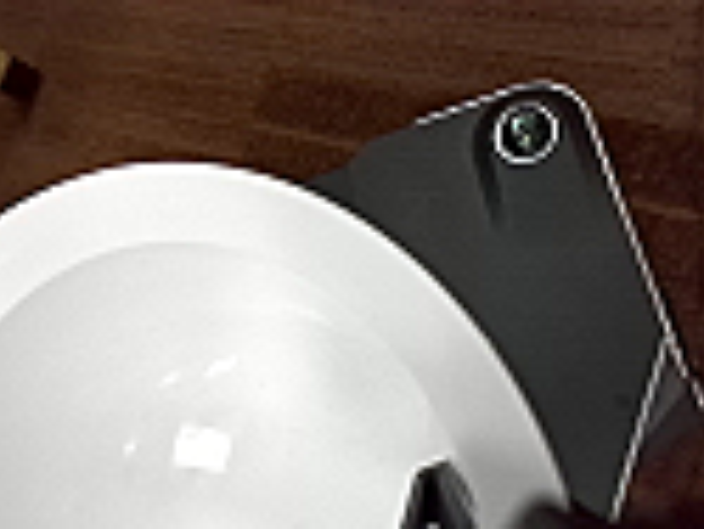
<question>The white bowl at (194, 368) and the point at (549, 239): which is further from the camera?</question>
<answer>The point at (549, 239)</answer>
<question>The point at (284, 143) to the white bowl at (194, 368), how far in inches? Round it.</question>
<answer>30 inches</answer>
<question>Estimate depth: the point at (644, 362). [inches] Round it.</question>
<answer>14 inches</answer>
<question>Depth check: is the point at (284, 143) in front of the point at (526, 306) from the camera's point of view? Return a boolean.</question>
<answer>False</answer>
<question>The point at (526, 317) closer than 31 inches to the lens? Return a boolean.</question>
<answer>True</answer>
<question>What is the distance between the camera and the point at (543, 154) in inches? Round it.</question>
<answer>16 inches</answer>
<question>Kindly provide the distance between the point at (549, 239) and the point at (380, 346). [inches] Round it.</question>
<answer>13 inches</answer>
